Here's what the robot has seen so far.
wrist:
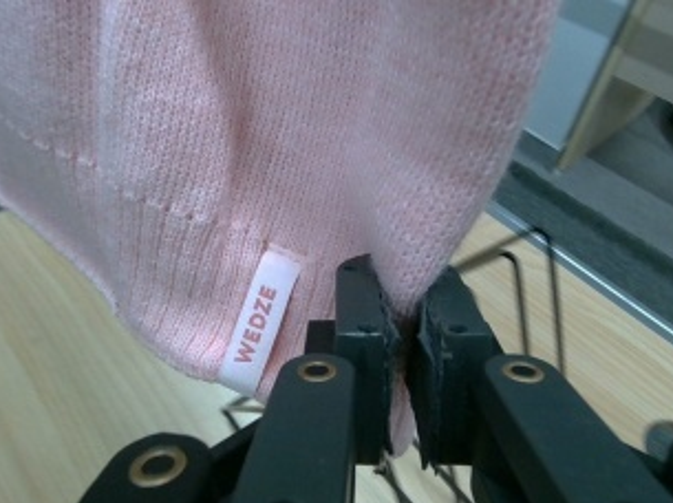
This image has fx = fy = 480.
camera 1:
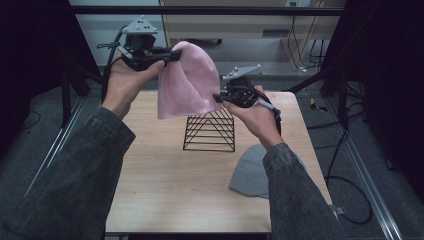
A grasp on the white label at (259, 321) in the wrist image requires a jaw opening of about 0.4 inches.
